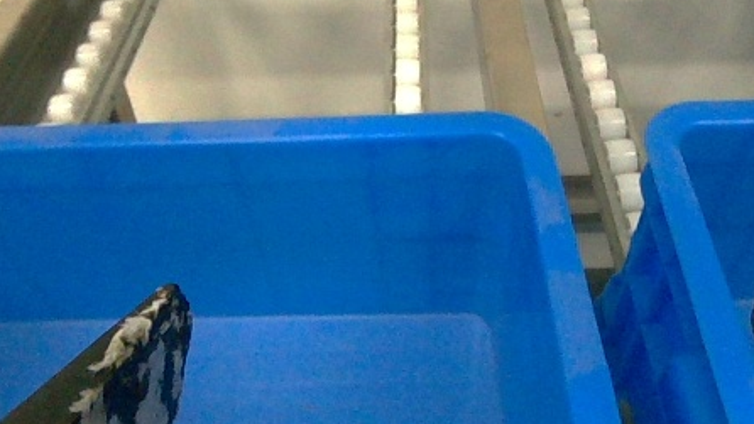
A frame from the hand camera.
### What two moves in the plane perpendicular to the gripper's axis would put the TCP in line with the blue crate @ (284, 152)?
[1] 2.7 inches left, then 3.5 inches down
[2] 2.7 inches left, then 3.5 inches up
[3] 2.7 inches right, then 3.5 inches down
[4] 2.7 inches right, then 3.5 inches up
1

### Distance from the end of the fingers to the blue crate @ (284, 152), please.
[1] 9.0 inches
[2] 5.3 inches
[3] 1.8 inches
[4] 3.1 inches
1

